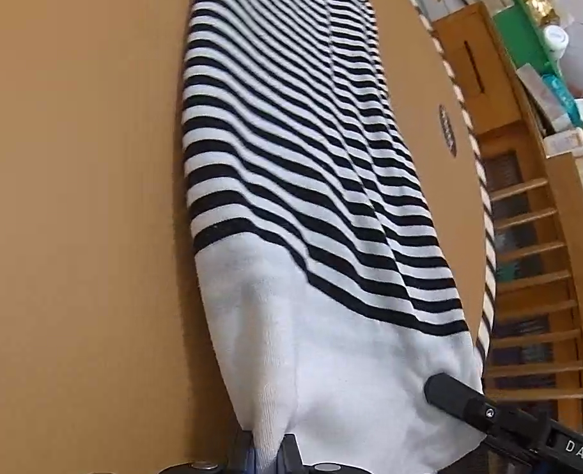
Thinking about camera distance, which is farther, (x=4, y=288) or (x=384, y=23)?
(x=384, y=23)

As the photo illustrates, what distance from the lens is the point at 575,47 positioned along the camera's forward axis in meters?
0.954

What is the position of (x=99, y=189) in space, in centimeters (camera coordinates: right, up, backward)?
(-6.5, 1.8, -15.3)

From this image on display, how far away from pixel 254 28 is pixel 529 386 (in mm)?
699

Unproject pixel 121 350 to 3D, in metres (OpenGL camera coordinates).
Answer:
(-0.054, -0.035, -0.141)

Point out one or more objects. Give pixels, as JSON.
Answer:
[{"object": "striped sweater", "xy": [300, 155]}]

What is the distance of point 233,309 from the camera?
0.549 ft

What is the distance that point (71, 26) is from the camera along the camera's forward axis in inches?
6.40

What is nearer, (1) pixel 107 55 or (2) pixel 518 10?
(1) pixel 107 55

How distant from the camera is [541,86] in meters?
0.918

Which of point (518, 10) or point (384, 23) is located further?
point (518, 10)

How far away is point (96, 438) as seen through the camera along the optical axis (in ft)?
0.407

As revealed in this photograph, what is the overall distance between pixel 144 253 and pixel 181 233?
20 mm

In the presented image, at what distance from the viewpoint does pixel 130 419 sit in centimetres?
13.5

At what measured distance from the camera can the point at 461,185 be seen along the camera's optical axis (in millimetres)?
503

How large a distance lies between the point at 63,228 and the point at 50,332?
34 millimetres

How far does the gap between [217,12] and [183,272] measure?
5.69 inches

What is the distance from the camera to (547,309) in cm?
73.6
